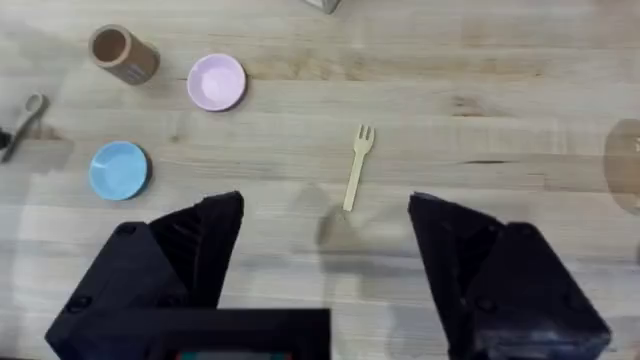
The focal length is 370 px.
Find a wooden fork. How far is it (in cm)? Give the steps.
Pixel: (356, 164)
Edges: (342, 208), (368, 126)
Apparent span = sqrt((368 - 342)^2 + (208 - 126)^2) = 86 px
Actual span ≈ 11.0 cm
Distance = focal length * actual span / apparent span = 370 * 11.0 / 86 = 47.3 cm
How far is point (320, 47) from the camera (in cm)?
49.1
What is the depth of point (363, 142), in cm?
46.4
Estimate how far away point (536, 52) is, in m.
0.466
